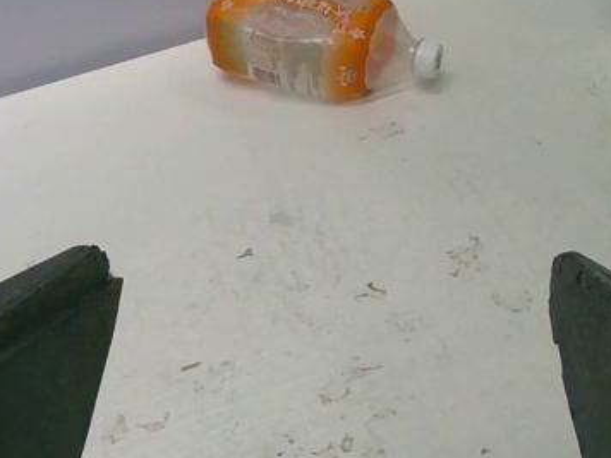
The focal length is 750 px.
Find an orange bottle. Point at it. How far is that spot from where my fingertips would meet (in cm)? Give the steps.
Where the fingertips would meet: at (327, 263), depth ≈ 14.9 cm
Orange bottle: at (309, 33), depth ≈ 59.9 cm
Ahead = object depth − fingertip depth = 59.9 − 14.9 = 45.0 cm
Right of the fingertips ≈ -3.0 cm
Down from the fingertips ≈ -13.4 cm
Straight-line distance = √(ahead² + right² + down²) = √(45.0² + (-3.0)² + (-13.4)²) = 47.0 cm
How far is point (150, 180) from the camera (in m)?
0.58
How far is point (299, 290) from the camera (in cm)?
49.5
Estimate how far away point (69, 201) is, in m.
0.57
